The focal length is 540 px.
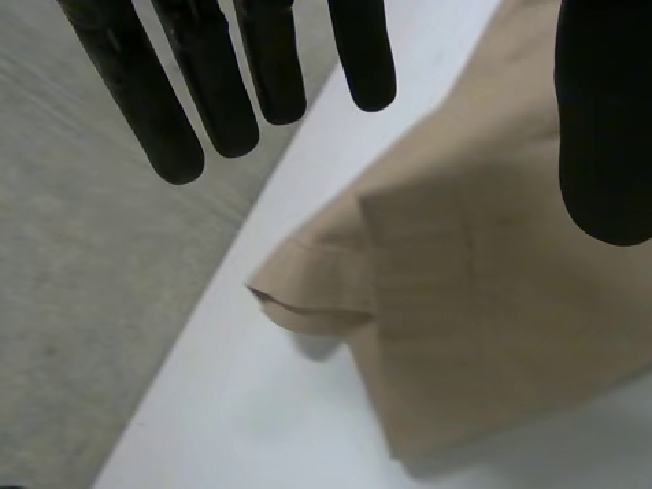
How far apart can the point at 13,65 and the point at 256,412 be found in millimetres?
406

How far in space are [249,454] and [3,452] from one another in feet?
1.000

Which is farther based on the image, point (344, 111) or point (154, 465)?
point (344, 111)

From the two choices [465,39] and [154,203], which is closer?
[465,39]

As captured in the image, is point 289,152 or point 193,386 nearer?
point 193,386

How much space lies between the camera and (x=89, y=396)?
0.530 m

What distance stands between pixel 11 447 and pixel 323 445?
37.2 centimetres

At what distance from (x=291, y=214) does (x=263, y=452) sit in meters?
0.233

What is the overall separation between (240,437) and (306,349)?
0.069m

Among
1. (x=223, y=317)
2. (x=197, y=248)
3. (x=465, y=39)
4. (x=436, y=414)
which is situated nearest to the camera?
(x=436, y=414)

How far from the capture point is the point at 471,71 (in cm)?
34.1

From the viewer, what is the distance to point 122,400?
21.41 inches

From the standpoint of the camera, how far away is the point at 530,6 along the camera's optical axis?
1.087 feet

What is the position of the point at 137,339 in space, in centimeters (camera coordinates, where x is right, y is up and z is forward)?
(-18.9, -9.5, 55.3)

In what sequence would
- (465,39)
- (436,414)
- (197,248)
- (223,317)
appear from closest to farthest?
(436,414) < (465,39) < (223,317) < (197,248)

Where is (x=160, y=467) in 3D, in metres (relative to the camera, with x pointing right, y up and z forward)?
(-0.124, -0.169, 0.419)

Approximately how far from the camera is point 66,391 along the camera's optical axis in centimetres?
52.0

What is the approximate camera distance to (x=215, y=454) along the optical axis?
1.169 ft

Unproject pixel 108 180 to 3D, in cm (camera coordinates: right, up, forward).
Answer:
(-21.7, 6.5, 54.4)

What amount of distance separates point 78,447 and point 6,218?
225mm

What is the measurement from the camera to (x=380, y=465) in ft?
0.754

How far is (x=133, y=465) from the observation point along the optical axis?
18.46 inches

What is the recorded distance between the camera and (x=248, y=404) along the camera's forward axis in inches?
14.05
